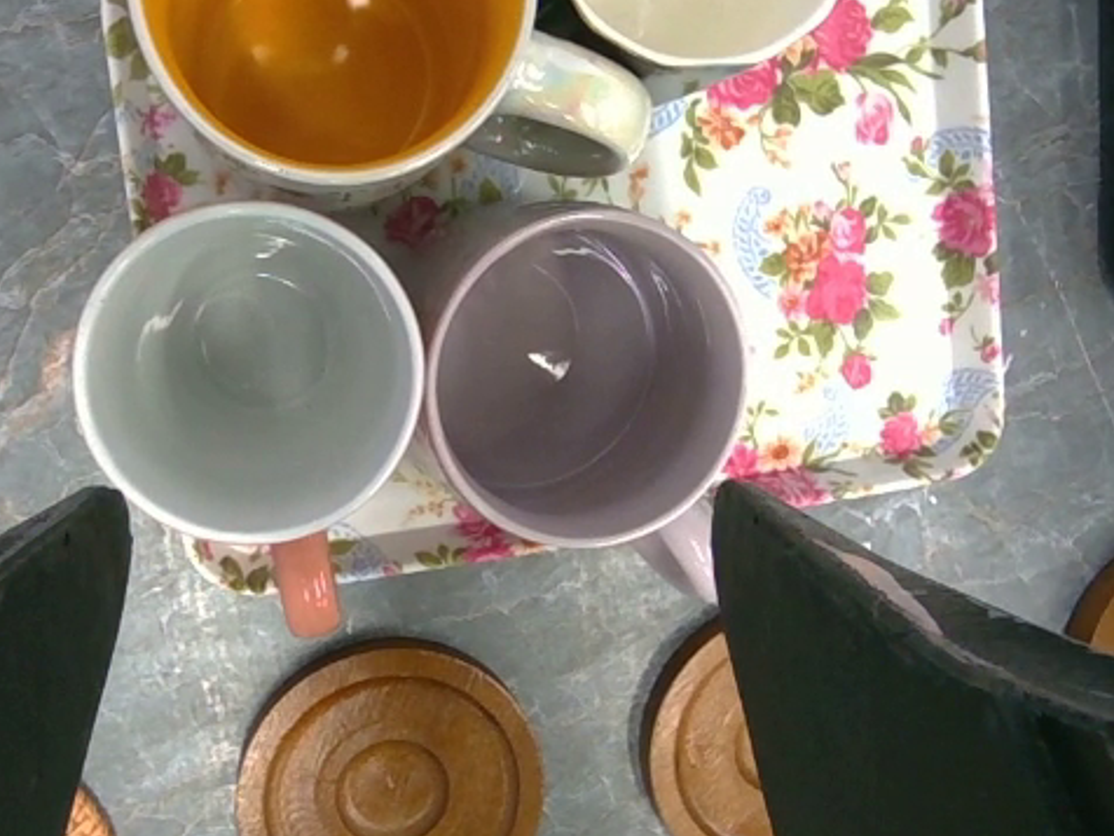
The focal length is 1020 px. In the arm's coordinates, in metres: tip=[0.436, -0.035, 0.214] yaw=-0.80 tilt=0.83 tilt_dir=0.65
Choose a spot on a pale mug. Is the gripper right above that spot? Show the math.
Pale mug: pixel (249, 357)
Where the gripper would land: (362, 423)
Error right in the picture ≈ -0.031 m
Error up in the picture ≈ 0.015 m
Picture right, in the arm's axes = (cos(yaw), sin(yaw)) = (cos(-0.80), sin(-0.80)) = (0.697, -0.717)
Picture up, in the arm's axes = (-sin(yaw), cos(yaw)) = (0.717, 0.697)
Move = error right × picture right + error up × picture up = -0.031 × (0.697, -0.717) + 0.015 × (0.717, 0.697) = (-0.011, 0.033) m
Goal = tip + move = (0.436, -0.035) + (-0.011, 0.033) = (0.425, -0.002) m
Length of the move = √((-0.011)² + 0.033²) = 0.035 m
Lined up (within 0.02 m)? 0.035 ≥ 0.02, so no
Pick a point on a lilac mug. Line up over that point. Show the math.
Lilac mug: pixel (581, 321)
Where the gripper would land: (362, 423)
Error right in the picture ≈ 0.080 m
Error up in the picture ≈ 0.025 m
Picture right, in the arm's axes = (cos(yaw), sin(yaw)) = (cos(-0.80), sin(-0.80)) = (0.697, -0.717)
Picture up, in the arm's axes = (-sin(yaw), cos(yaw)) = (0.717, 0.697)
Move = error right × picture right + error up × picture up = 0.080 × (0.697, -0.717) + 0.025 × (0.717, 0.697) = (0.074, -0.040) m
Goal = tip + move = (0.436, -0.035) + (0.074, -0.040) = (0.510, -0.075) m
Length of the move = √(0.074² + (-0.040)²) = 0.084 m
Lined up already (within 0.02 m)? 0.084 ≥ 0.02, so no
